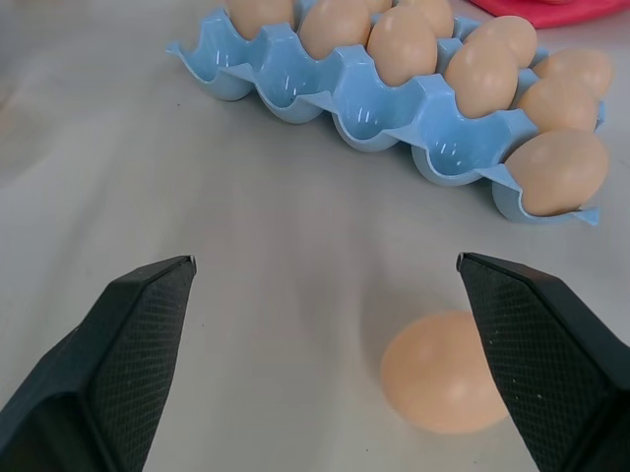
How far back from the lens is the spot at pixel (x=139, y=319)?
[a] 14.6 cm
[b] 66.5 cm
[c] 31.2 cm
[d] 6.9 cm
[d]
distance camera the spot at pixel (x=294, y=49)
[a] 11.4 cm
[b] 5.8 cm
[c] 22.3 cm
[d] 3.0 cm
[c]
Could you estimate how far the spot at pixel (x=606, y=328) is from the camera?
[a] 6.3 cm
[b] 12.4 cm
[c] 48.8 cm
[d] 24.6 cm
[a]
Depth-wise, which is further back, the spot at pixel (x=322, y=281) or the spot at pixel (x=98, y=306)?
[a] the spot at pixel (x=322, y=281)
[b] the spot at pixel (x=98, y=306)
[a]
